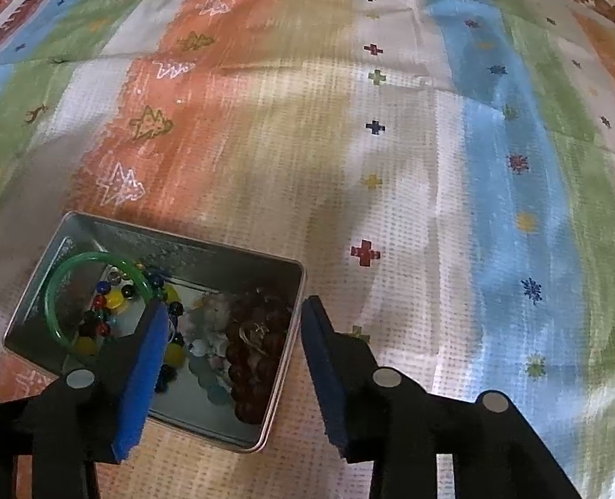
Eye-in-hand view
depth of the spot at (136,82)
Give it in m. Approximately 0.294 m.
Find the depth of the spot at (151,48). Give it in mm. Approximately 329 mm.
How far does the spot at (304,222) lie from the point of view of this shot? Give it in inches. Approximately 10.1 in.
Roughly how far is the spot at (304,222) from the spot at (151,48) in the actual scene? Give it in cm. Approximately 26.1 cm.
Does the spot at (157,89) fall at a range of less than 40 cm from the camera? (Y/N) Y.
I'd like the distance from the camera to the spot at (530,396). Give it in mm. Approximately 211 mm.
